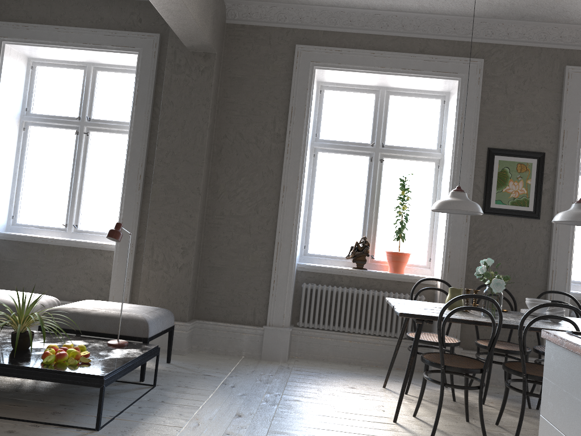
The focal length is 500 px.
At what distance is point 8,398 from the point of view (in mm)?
3061

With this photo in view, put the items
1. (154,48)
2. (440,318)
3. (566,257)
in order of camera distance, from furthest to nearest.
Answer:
1. (154,48)
2. (566,257)
3. (440,318)

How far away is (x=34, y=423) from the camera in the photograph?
273cm

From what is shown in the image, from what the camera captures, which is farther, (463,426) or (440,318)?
(463,426)

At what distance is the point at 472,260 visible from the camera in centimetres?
462

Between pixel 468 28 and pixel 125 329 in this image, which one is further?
pixel 468 28

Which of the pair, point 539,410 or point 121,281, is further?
point 121,281

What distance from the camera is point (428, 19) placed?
15.2 ft

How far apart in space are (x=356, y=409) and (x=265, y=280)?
63.3 inches

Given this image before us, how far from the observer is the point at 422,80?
4.81 metres

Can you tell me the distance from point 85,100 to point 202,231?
198 cm

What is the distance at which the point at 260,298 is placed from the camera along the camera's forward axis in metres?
4.70

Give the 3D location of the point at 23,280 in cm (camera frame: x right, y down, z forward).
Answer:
(-291, 63, 506)

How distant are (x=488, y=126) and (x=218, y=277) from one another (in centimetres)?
289

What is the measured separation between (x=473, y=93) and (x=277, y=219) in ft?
7.10

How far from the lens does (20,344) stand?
10.0 feet

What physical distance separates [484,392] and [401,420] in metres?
0.95

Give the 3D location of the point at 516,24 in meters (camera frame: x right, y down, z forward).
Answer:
(1.86, -1.77, 4.59)

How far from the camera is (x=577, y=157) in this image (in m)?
4.59

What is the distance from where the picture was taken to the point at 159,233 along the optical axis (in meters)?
4.59

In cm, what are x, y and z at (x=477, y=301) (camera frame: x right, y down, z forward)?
(143, 73, 435)

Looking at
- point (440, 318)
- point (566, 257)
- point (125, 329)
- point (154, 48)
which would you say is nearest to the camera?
point (440, 318)

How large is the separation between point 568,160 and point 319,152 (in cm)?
234
